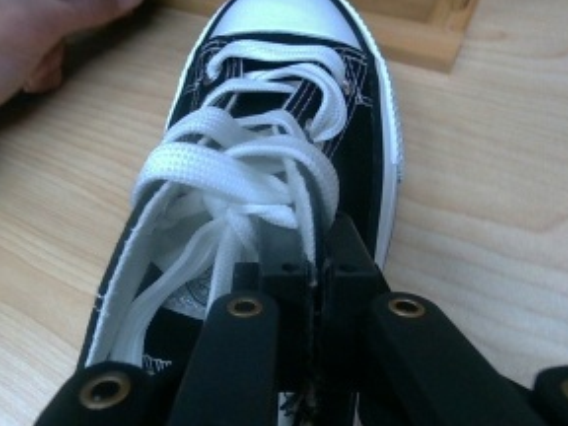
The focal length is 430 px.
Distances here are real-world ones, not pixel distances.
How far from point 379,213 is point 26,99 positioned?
229 mm

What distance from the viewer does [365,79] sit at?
0.151 metres

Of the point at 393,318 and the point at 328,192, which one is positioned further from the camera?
the point at 328,192

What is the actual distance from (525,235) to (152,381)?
0.564ft

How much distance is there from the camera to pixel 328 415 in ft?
0.294

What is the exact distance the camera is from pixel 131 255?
0.329ft

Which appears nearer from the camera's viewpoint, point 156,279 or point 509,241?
point 156,279

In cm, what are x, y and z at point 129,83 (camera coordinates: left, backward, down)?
(9.1, -24.7, -7.6)

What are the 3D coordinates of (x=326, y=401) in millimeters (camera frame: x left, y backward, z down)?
(-9, -89, 39)

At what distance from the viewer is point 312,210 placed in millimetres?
98

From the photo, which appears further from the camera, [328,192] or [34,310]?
[34,310]

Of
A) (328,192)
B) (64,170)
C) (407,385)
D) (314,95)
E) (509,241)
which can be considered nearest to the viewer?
(407,385)

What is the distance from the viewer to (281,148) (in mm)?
102

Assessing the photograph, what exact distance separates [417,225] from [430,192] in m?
0.018

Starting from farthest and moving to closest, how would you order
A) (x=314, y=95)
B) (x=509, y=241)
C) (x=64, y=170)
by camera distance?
(x=64, y=170), (x=509, y=241), (x=314, y=95)

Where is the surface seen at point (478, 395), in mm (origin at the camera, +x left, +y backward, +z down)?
(-24, -55, 23)

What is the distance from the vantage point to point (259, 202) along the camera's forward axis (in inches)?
4.03

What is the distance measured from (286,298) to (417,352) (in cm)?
2.7

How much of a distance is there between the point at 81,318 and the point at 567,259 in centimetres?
20.4

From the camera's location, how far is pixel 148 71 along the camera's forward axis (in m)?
0.250

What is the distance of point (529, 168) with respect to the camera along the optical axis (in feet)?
0.645

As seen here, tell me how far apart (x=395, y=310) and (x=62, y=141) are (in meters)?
0.220

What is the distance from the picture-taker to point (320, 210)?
0.103 m
